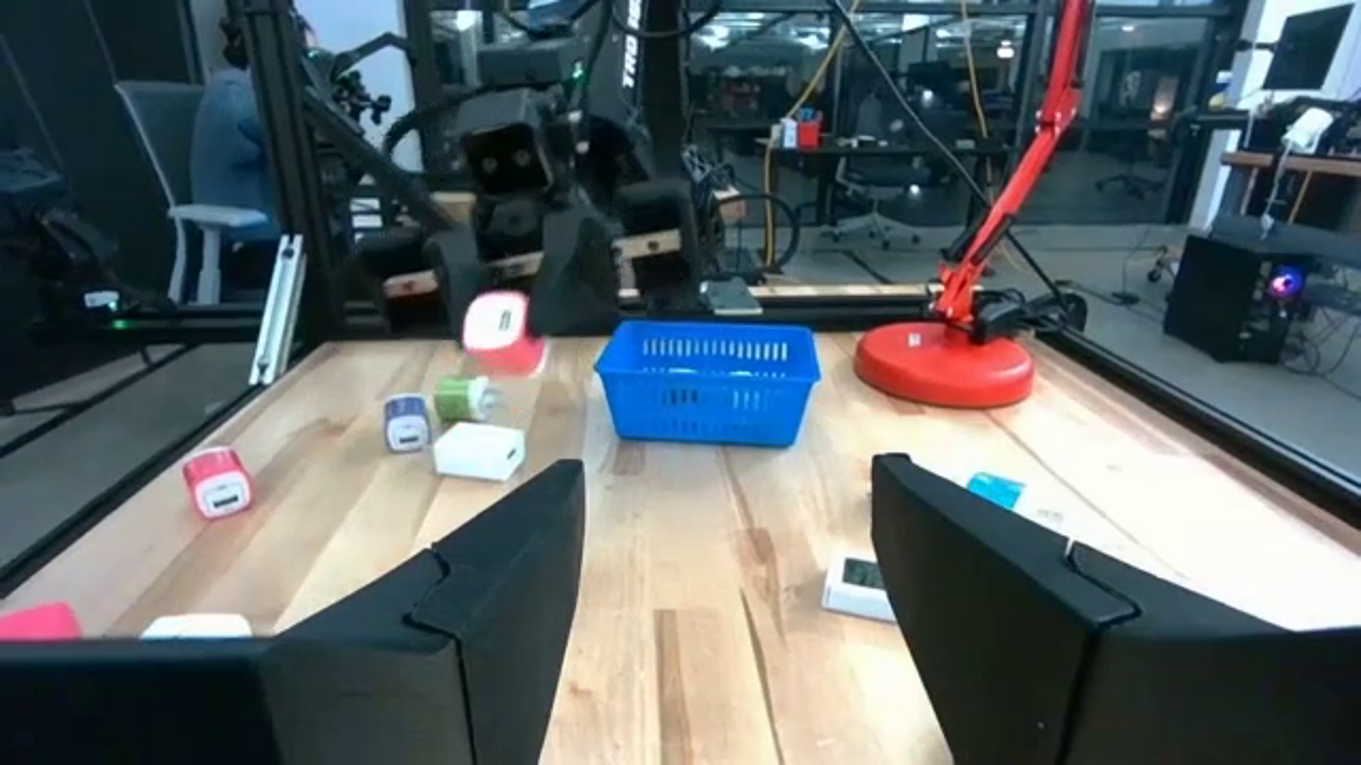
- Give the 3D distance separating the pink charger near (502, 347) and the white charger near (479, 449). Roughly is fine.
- about 15 cm
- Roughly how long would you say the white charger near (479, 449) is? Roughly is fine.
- about 6 cm
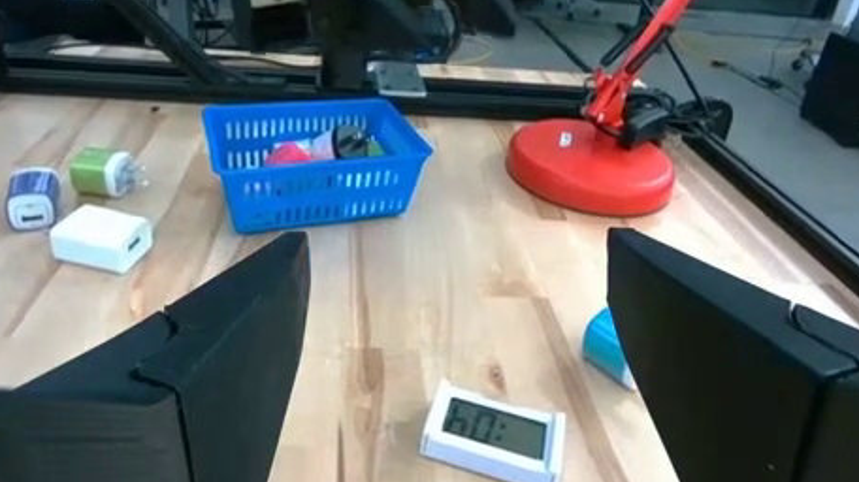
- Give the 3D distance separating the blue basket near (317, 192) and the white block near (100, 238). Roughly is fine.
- about 14 cm
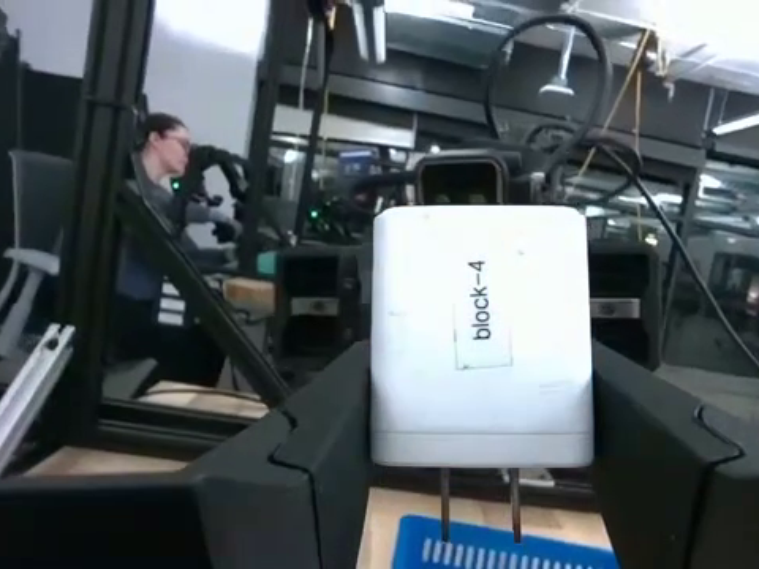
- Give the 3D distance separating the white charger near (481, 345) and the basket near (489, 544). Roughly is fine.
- about 29 cm
